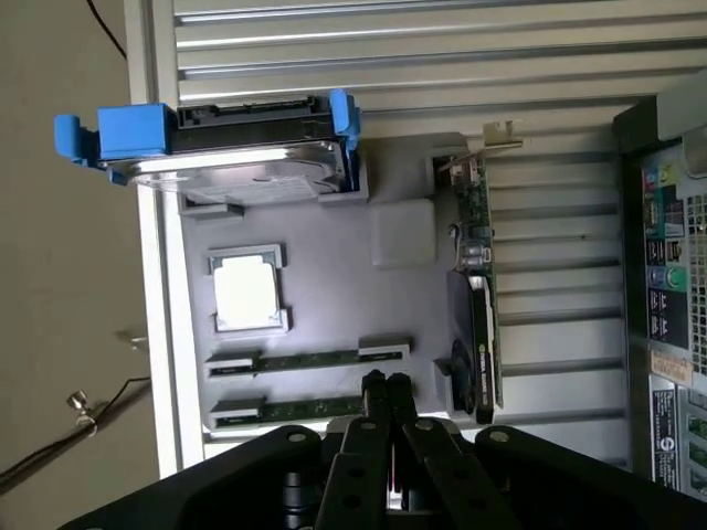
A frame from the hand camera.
Could you estimate how far point (99, 152) is from the camera?
(1) 71 millimetres
(2) 173 millimetres
(3) 111 millimetres
(4) 270 millimetres
Answer: (2) 173 millimetres
How far away from the viewer does point (210, 151) sit?
(1) 174 millimetres
(2) 86 millimetres
Answer: (1) 174 millimetres
Estimate the real-world distance between point (210, 151) and point (99, 152).
(1) 44 millimetres
(2) 69 millimetres
(3) 165 millimetres
(4) 106 millimetres
Answer: (1) 44 millimetres
